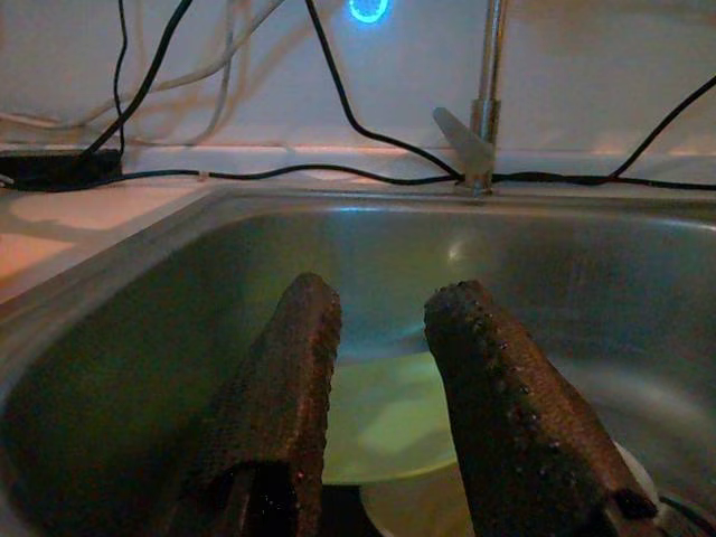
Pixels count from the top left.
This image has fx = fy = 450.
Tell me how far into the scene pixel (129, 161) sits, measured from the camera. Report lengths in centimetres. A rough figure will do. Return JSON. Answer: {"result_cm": 50}
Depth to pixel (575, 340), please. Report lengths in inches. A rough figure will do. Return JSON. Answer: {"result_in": 17}
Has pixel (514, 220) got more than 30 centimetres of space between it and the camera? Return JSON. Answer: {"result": true}
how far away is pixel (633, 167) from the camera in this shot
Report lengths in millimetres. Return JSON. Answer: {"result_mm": 460}
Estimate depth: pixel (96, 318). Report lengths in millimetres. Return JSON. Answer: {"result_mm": 228}
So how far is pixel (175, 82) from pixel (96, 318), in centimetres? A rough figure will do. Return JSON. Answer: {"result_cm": 32}
